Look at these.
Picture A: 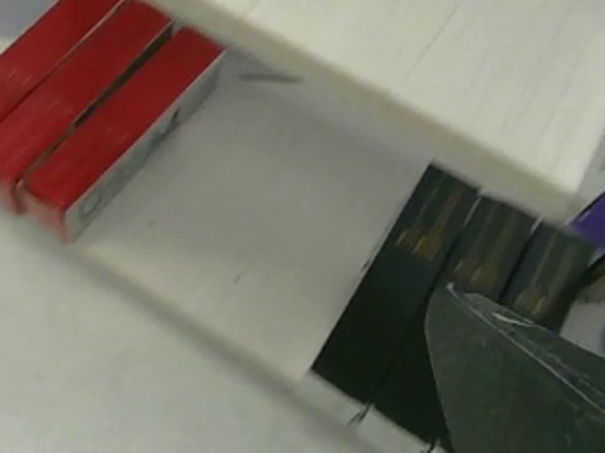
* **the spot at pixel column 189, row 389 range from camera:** 56 cm
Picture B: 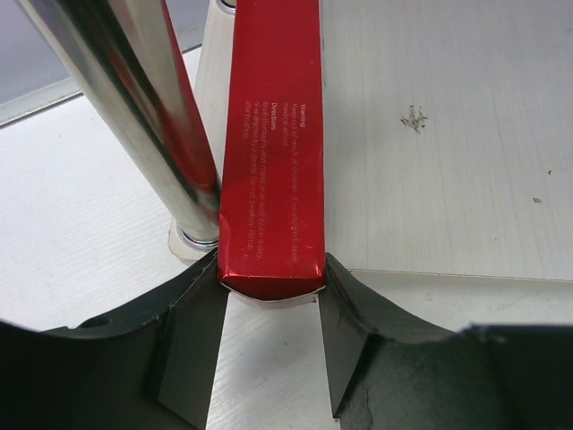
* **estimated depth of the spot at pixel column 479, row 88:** 21 cm
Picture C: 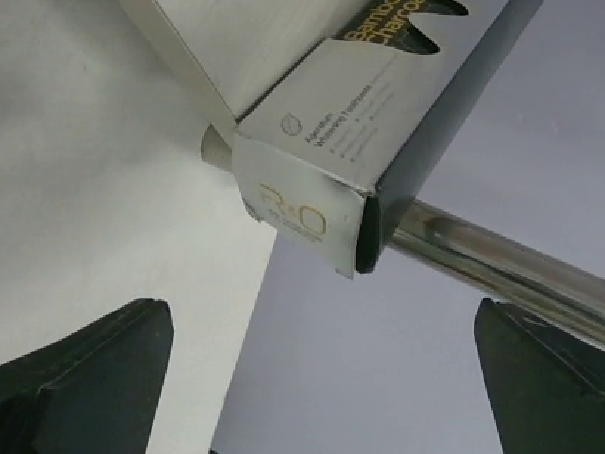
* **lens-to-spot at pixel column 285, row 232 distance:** 19 cm
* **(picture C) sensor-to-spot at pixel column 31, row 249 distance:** 22 cm
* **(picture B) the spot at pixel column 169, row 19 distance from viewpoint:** 7 cm
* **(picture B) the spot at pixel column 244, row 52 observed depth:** 15 cm
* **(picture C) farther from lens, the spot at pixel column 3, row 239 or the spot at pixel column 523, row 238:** The spot at pixel column 523, row 238
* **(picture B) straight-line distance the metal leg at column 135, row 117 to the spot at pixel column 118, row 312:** 5 cm
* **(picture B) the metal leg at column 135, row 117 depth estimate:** 8 cm
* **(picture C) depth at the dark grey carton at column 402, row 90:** 18 cm
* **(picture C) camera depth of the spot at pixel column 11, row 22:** 17 cm
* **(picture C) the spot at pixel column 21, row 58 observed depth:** 18 cm
